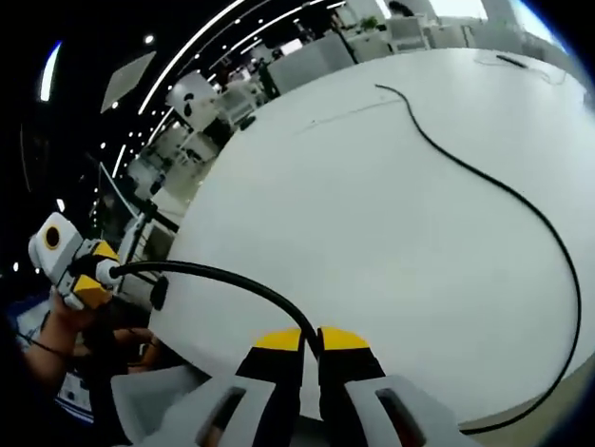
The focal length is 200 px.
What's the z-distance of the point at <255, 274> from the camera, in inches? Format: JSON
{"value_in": 11.6}

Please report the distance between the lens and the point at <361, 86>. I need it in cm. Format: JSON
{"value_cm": 51.2}

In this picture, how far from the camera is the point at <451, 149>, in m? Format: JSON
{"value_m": 0.218}

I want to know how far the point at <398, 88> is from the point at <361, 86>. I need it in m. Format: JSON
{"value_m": 0.159}

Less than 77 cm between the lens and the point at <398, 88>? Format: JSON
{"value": true}

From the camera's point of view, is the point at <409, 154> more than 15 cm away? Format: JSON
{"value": true}

